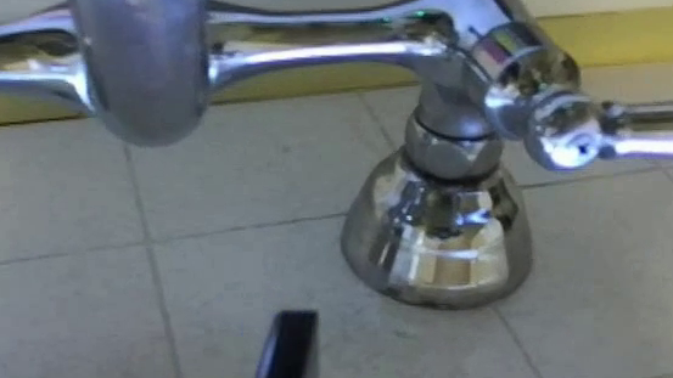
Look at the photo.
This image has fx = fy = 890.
Prompt: Tell me the distance from the viewpoint to the point at x=200, y=252.
Response: 332 millimetres

Prompt: Give me the range from the camera to the point at x=51, y=69.
Response: 238 millimetres

Prompt: what is distance of the point at x=319, y=77 to the camera
Response: 430 millimetres

Prompt: Estimate depth: the point at x=335, y=147.
Response: 396 millimetres

Prompt: which of the point at x=444, y=175 and the point at x=304, y=173 does the camera see from farther away
Response: The point at x=304, y=173

Prompt: What depth does the camera see the point at x=57, y=229 at?
Response: 341 millimetres

